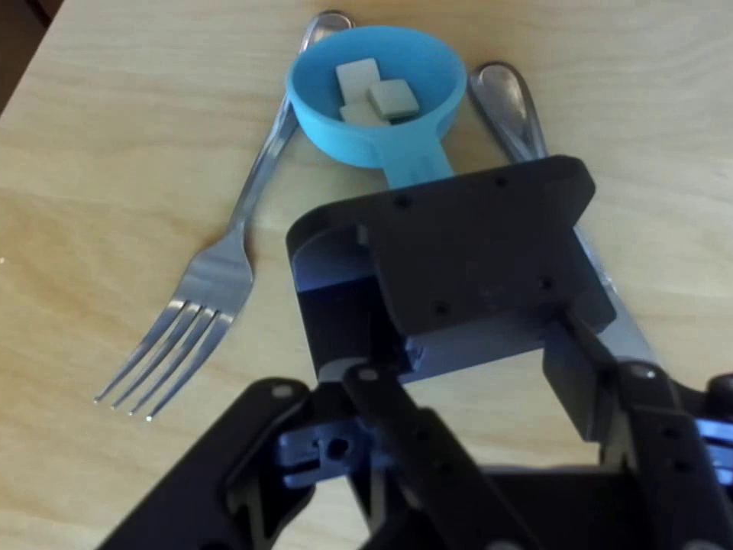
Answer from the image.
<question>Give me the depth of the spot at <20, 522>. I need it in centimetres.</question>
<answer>~18.3 centimetres.</answer>
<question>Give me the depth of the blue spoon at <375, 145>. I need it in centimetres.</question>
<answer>~19.7 centimetres.</answer>
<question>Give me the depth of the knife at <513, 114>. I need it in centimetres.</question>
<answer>~25.0 centimetres.</answer>
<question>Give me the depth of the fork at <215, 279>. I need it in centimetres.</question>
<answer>~21.7 centimetres.</answer>
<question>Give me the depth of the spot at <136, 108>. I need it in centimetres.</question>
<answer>~25.7 centimetres.</answer>
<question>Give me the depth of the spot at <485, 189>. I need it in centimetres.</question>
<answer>~15.3 centimetres.</answer>
